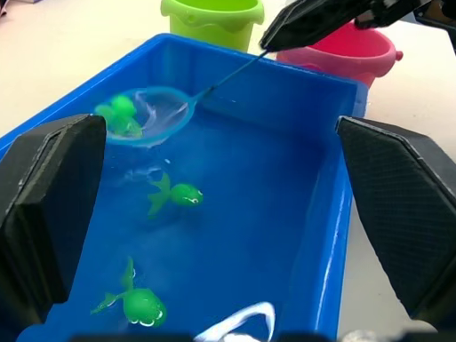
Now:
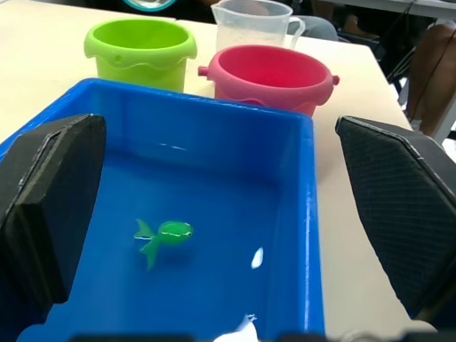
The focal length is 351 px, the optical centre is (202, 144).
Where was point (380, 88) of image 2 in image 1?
[449, 73]
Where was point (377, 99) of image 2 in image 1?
[444, 83]
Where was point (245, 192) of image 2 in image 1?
[294, 151]
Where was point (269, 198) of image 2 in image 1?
[316, 159]
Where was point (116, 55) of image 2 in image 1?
[189, 15]
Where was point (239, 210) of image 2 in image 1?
[286, 166]
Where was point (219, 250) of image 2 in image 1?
[263, 194]
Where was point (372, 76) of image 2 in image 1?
[444, 61]
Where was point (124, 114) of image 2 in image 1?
[191, 68]
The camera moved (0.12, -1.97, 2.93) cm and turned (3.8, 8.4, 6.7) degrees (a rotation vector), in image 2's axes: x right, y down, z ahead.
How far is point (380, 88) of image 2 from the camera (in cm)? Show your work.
Match in image 1: (449, 73)
Lens distortion: too large to triangulate
Estimated depth ≈ 51.1 cm
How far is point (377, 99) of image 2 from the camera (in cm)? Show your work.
Match in image 1: (444, 83)
Lens distortion: too large to triangulate
Estimated depth ≈ 48.0 cm
